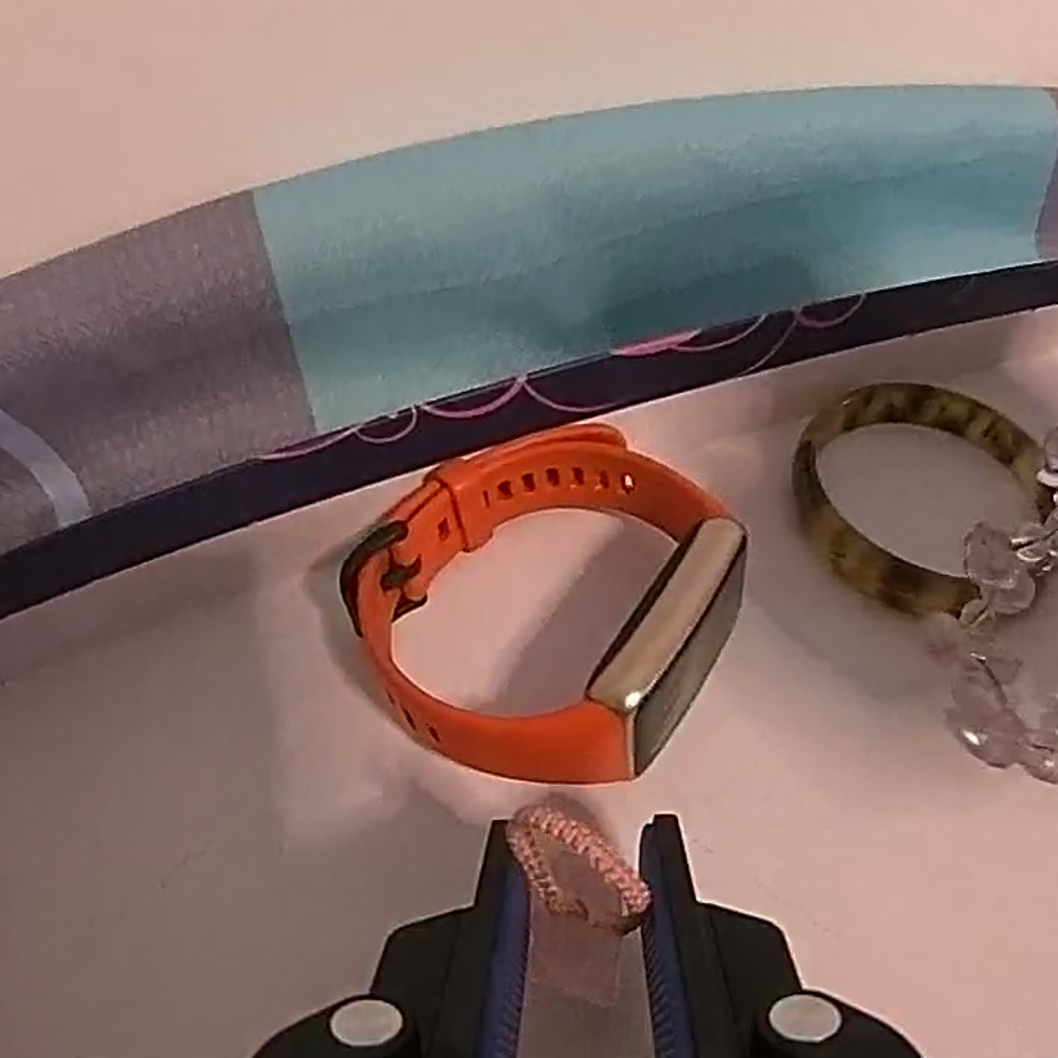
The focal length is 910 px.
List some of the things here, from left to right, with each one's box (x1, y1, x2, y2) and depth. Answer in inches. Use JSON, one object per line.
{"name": "orange smart band", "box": [340, 424, 746, 785], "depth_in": 5.2}
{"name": "brown patterned bangle", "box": [792, 383, 1054, 616], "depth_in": 6.4}

